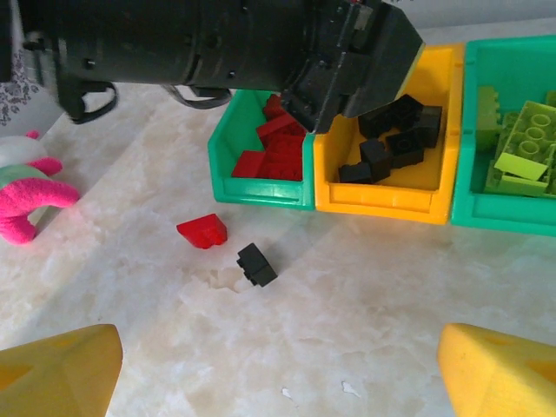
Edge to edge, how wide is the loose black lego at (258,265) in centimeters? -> 2.6
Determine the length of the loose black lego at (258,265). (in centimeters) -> 4.1
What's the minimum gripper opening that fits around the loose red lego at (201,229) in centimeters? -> 4.4
